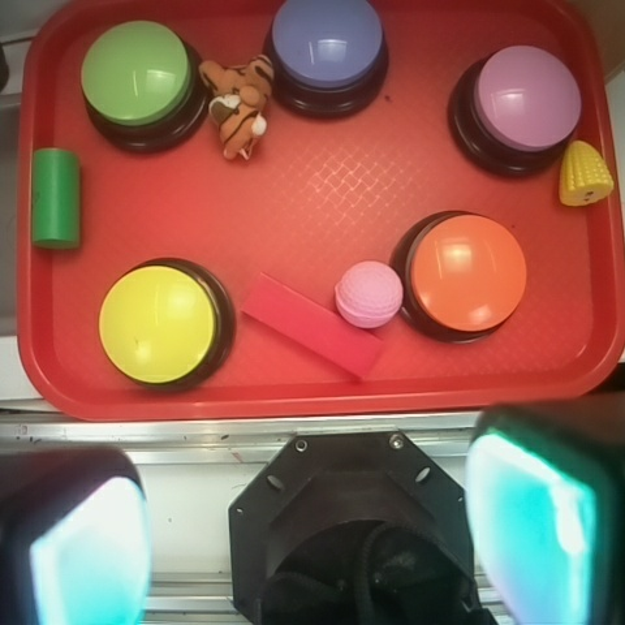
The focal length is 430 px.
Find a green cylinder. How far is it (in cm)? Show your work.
Position in the image: (56, 199)
Edges: (55, 149), (55, 248)
Span in the image = 248 - 149 = 99 px
Actual span ≈ 6.3 cm
Depth = focal length * actual span / span in the image = 430 * 6.3 / 99 = 27.4 cm
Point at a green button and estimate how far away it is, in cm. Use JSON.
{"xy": [136, 74], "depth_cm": 25.7}
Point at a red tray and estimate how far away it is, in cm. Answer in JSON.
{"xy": [307, 389], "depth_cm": 28.0}
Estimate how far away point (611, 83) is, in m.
0.30
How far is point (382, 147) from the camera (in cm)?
29.3
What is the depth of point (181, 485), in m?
0.28
